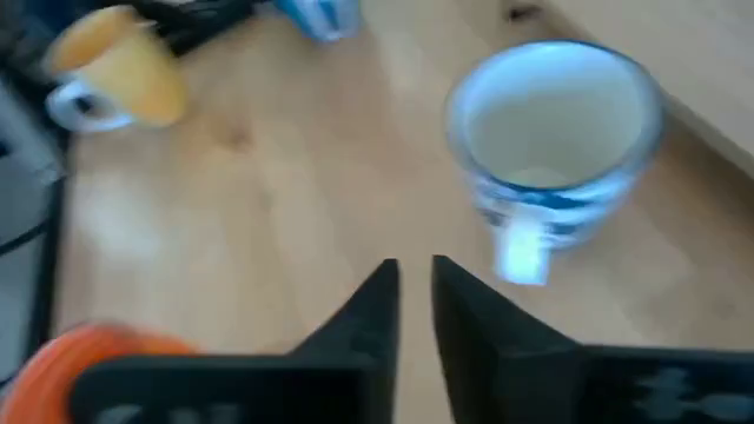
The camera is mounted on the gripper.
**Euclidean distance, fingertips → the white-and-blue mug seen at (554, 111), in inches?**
Roughly 5.2 inches.

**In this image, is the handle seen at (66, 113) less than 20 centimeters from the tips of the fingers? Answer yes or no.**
No

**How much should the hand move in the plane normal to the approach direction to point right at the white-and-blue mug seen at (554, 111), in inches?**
3.0 inches right, 1.4 inches up.

